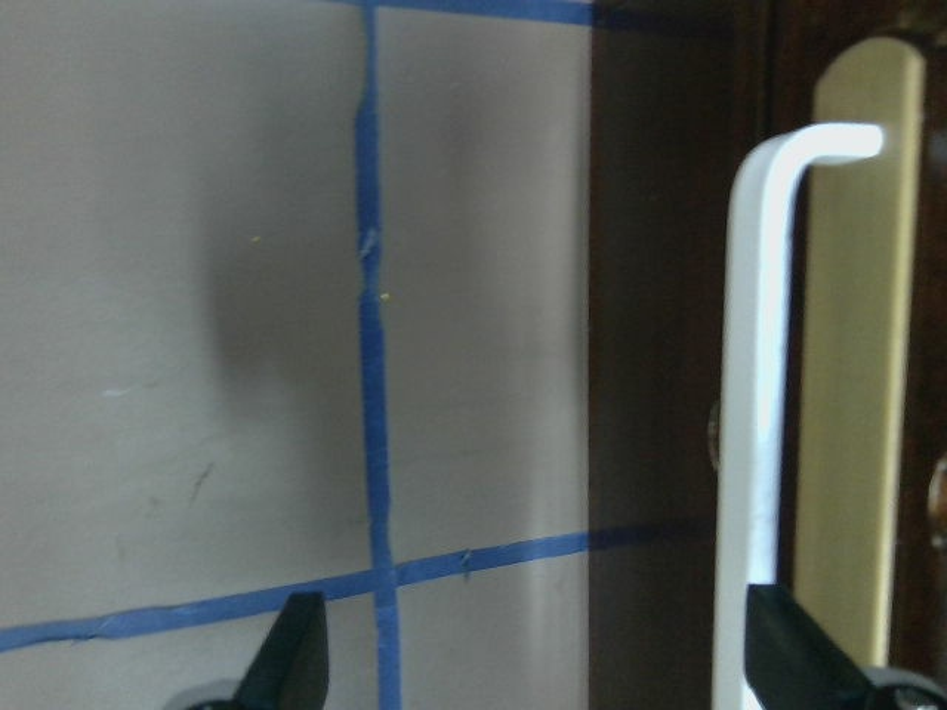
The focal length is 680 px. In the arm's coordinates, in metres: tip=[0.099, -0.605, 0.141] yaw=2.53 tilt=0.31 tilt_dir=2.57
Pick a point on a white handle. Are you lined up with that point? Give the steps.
White handle: at (771, 170)
Going straight down, the gripper lands at: (403, 460)
Gap right in the picture ≈ 0.068 m
Gap up in the picture ≈ 0.103 m
Picture right, in the arm's axes = (cos(yaw), sin(yaw)) = (cos(2.53), sin(2.53)) = (-0.819, 0.574)
Picture up, in the arm's axes = (-sin(yaw), cos(yaw)) = (-0.574, -0.819)
Move = gap right × picture right + gap up × picture up = 0.068 × (-0.819, 0.574) + 0.103 × (-0.574, -0.819) = (-0.115, -0.045) m
New position = tip + move = (0.099, -0.605) + (-0.115, -0.045) = (-0.016, -0.650) m
Length of the move = √((-0.115)² + (-0.045)²) = 0.123 m
Lined up (within 0.02 m)? 0.123 ≥ 0.02, so no
